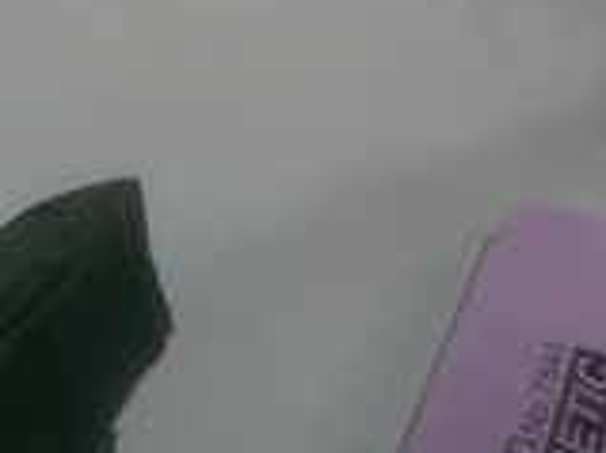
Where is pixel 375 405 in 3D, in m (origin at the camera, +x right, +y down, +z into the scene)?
(0.015, 0.036, 0.169)

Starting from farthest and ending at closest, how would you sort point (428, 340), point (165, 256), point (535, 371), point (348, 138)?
point (348, 138), point (165, 256), point (428, 340), point (535, 371)

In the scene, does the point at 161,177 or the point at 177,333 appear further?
the point at 161,177

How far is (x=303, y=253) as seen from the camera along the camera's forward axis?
7.75 inches

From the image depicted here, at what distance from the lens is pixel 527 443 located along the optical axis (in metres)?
0.131

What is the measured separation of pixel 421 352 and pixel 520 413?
43 millimetres

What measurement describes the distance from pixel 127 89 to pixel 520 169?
0.113 meters

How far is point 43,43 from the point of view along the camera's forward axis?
26.0 centimetres

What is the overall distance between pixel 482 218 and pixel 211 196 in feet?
0.220

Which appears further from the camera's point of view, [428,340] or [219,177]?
[219,177]

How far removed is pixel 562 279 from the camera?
15.1 cm

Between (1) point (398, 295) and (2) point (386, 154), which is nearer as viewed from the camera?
(1) point (398, 295)

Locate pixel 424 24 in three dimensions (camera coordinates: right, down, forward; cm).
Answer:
(3.8, -6.3, 25.4)

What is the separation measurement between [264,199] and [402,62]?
0.066 m

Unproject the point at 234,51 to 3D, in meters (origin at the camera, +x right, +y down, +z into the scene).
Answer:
(-0.020, -0.053, 0.251)

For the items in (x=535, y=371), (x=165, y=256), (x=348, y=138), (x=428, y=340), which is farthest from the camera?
(x=348, y=138)

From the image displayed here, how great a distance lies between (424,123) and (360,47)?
39mm

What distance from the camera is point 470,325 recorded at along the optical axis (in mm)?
147

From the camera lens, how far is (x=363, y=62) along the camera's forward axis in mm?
243

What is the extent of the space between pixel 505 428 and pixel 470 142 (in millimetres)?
102

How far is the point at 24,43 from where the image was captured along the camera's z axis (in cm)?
26.1

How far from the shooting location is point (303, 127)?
8.91 inches

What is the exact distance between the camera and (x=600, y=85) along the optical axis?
0.749 feet
